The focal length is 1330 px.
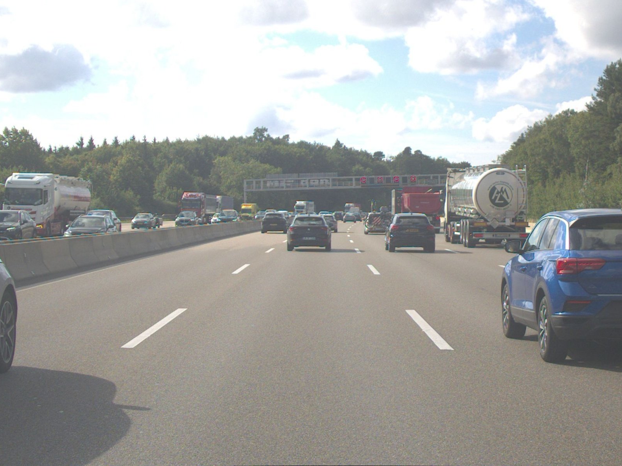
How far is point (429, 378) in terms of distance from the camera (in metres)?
12.2

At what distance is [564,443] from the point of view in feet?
28.8

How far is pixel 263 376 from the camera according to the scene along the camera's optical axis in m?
12.2

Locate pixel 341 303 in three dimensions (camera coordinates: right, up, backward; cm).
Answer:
(50, -116, -2218)

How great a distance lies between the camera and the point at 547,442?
29.2 feet

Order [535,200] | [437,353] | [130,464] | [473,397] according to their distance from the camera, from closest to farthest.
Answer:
[130,464]
[473,397]
[437,353]
[535,200]

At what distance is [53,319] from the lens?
731 inches

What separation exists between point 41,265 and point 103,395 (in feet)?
63.1

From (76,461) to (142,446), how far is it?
65 centimetres

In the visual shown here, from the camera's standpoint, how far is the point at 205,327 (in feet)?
57.6

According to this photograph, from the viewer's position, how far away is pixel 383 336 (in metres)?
16.5

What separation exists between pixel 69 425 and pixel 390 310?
38.1 feet

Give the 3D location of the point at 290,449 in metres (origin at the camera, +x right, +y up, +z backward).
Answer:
(-0.13, -1.40, -8.66)

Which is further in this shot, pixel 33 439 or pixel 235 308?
pixel 235 308

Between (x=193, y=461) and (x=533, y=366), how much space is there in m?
5.83

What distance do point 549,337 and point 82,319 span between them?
7275 millimetres

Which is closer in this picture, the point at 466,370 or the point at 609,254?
the point at 609,254

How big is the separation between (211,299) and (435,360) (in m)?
9.69

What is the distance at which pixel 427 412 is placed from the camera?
1018cm

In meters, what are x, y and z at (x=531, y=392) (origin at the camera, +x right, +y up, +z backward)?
(1.89, -1.36, -11.39)

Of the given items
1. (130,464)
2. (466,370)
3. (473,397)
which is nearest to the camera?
(130,464)

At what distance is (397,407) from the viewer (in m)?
10.4

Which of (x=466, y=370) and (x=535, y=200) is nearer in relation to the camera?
(x=466, y=370)
